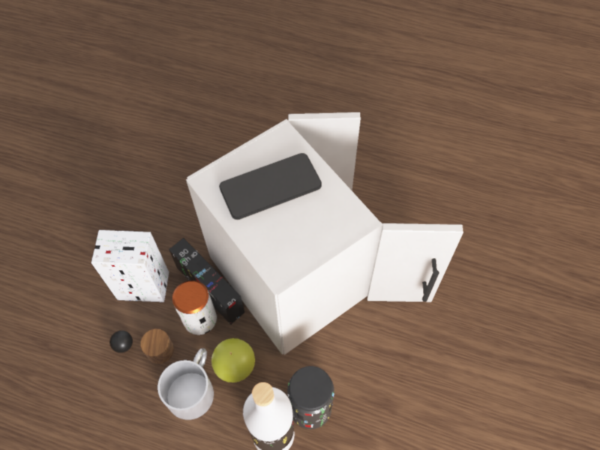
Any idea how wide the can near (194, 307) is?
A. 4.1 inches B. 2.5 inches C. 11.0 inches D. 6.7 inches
B
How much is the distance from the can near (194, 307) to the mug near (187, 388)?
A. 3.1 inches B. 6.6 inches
B
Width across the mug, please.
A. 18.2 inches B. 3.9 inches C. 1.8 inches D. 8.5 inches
B
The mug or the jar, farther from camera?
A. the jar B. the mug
B
